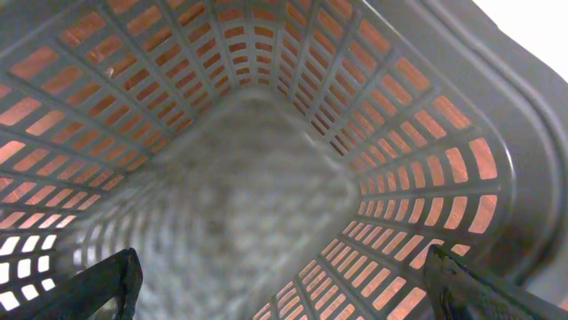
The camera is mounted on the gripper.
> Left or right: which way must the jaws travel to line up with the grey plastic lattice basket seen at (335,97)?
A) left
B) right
B
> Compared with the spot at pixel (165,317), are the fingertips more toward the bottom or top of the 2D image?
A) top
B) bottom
A
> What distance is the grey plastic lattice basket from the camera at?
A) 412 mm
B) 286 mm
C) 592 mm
B
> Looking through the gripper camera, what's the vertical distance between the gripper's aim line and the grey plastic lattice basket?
3 mm up.
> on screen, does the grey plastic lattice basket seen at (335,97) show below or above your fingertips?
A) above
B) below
A
